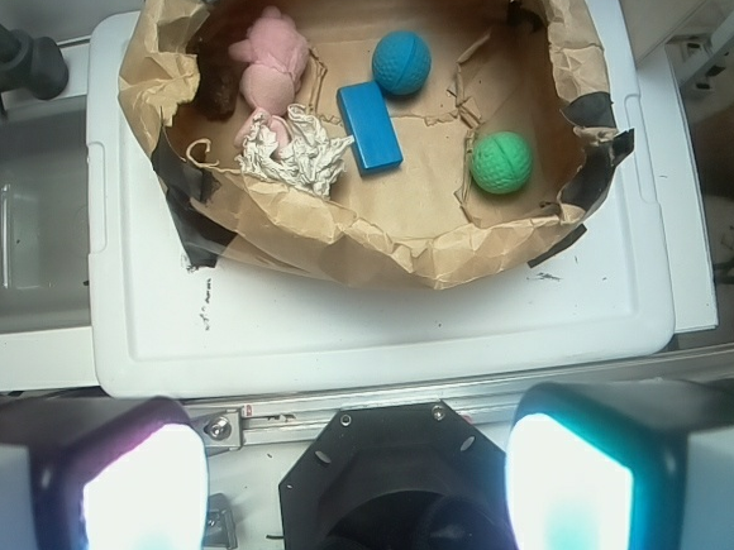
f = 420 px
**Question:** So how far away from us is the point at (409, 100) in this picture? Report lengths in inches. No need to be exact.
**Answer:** The depth is 12 inches.

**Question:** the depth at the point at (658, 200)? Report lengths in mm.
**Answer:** Its depth is about 305 millimeters.

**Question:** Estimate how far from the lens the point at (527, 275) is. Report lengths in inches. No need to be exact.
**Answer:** The point at (527, 275) sits about 12 inches away.

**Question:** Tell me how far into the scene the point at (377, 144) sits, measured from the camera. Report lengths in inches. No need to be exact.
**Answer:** Maybe 11 inches.

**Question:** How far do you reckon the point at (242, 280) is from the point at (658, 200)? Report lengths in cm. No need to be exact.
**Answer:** Approximately 31 centimeters.

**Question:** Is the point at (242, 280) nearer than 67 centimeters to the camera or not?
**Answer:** Yes

